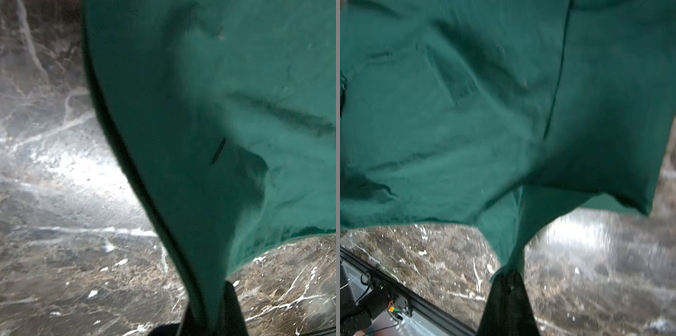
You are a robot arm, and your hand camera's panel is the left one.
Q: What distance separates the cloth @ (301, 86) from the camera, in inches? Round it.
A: Roughly 6 in.
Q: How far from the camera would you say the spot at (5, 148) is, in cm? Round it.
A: Approximately 13 cm.
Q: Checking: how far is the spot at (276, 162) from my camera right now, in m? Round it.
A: Close to 0.18 m.
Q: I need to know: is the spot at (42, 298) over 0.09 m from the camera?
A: yep
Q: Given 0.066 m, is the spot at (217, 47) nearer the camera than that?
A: nope
